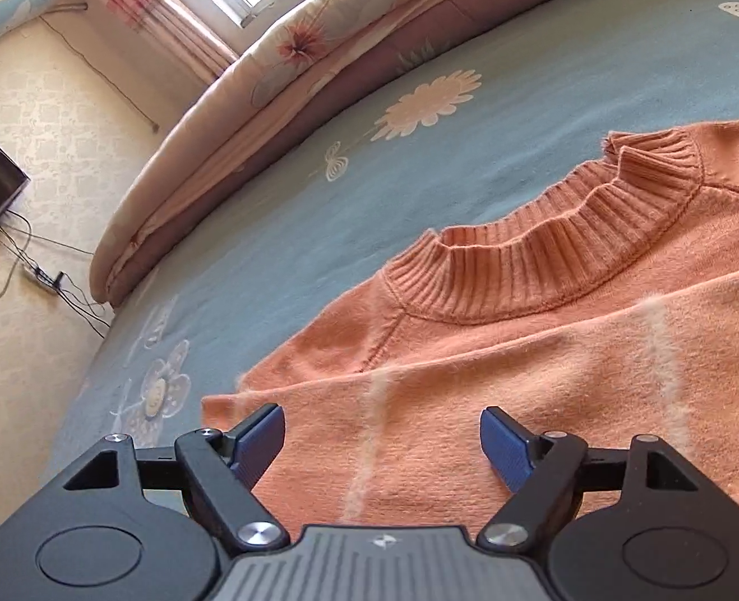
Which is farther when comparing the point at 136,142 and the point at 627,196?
the point at 136,142

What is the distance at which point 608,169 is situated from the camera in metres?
0.20

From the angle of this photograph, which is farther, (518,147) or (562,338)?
(518,147)

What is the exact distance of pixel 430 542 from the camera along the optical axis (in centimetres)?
5.5

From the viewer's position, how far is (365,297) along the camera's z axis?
0.28 meters

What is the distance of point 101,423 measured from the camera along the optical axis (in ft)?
1.86

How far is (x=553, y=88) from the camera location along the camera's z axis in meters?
0.30

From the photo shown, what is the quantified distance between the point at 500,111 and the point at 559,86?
0.06 m

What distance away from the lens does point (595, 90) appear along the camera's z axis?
0.26 metres

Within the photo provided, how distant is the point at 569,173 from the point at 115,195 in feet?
7.13

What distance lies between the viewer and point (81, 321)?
148.6 centimetres

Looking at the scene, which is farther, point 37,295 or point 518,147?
point 37,295

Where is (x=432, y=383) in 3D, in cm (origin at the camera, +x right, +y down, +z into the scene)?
(3.0, 4.0, 19.8)

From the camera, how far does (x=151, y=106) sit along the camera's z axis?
2084 mm

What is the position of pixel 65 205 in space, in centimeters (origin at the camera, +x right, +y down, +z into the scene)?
(-143.8, -46.3, 155.4)

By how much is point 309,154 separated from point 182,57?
6.483ft

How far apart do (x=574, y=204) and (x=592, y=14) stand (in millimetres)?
346
